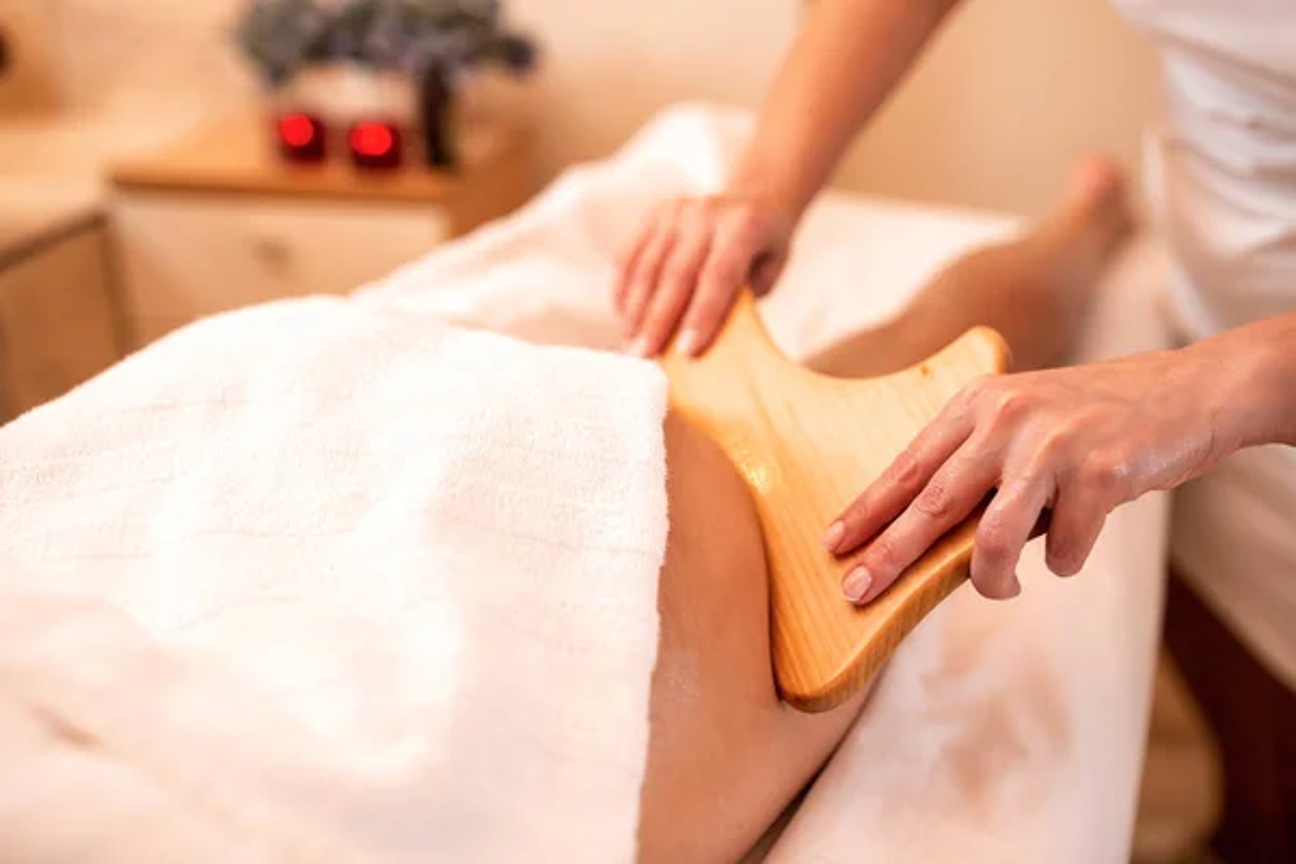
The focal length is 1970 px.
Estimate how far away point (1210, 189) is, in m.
1.704
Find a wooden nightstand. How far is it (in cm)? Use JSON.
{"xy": [288, 221], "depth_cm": 245.3}
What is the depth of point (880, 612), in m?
1.265
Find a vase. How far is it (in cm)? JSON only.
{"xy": [437, 117], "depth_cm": 245.5}
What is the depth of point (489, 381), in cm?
129.6
